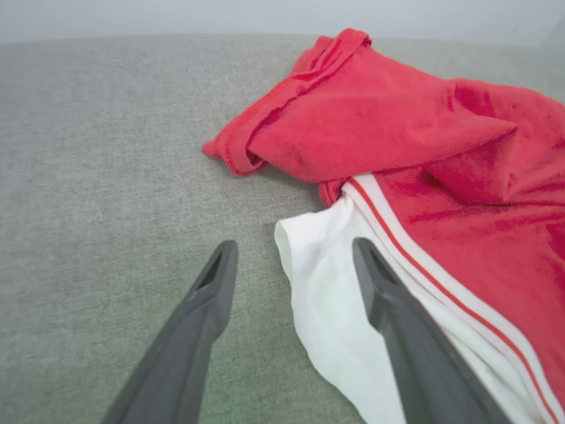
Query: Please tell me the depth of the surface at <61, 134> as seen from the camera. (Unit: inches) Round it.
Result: 8 in.
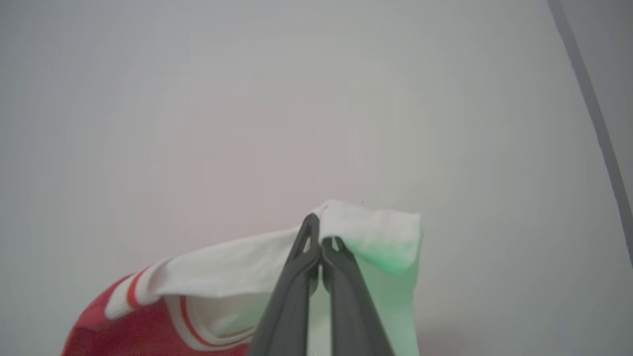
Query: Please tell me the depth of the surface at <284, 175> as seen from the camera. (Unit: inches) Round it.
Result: 12 in.
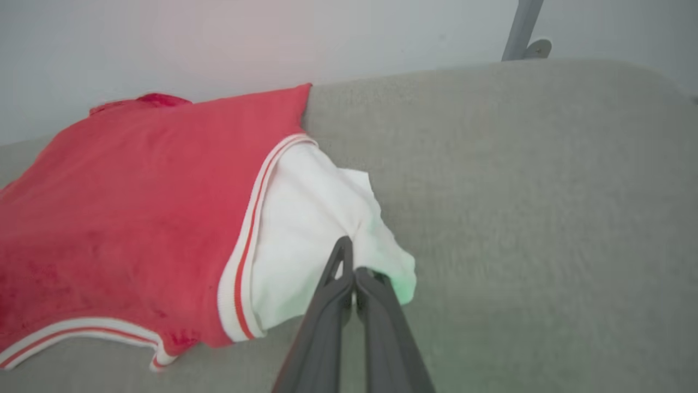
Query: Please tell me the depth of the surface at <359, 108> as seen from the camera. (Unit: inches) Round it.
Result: 12 in.
